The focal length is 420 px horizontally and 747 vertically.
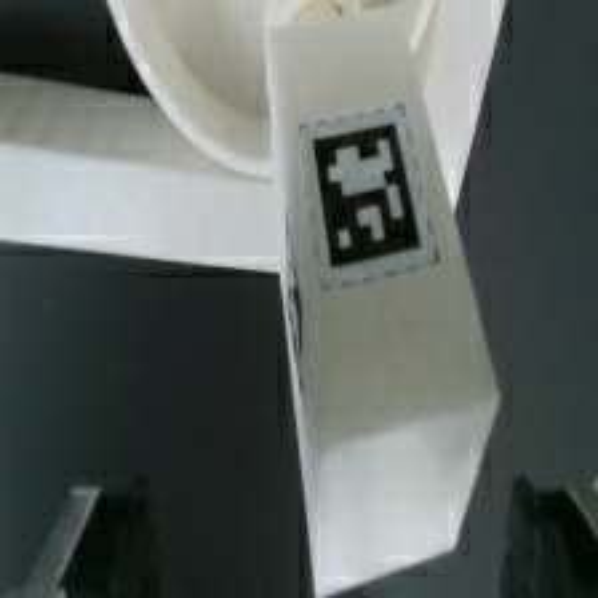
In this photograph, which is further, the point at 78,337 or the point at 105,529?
the point at 78,337

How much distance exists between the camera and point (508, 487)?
10.34 inches

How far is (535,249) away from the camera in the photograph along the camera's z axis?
0.20m

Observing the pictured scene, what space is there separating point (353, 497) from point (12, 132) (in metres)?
0.12

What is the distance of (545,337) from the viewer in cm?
22.2

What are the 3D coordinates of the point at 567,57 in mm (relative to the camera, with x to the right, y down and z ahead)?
(106, -54, 169)

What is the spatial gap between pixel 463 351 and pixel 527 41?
0.12 meters

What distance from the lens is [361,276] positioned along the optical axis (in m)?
0.09

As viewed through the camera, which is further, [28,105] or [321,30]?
[28,105]

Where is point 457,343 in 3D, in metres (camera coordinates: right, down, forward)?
(0.031, 0.006, 0.086)

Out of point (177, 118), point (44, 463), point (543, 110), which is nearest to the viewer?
point (177, 118)

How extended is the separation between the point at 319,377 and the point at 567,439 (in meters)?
0.23

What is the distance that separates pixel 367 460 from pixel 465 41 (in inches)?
3.49

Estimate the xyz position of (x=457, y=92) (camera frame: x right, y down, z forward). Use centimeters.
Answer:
(5.0, -3.7, 13.8)

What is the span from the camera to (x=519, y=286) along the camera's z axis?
20.8 centimetres

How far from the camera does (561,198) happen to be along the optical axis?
193 millimetres

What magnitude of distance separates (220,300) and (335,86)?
0.10 m

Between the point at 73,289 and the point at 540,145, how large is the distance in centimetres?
20.4

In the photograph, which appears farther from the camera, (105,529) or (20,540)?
(20,540)

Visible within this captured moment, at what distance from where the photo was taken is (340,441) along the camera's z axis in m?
0.08

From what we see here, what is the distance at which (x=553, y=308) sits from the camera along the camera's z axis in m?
0.21

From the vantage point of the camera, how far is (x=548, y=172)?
0.19 m

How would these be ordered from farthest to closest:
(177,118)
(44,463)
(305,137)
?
(44,463) → (177,118) → (305,137)
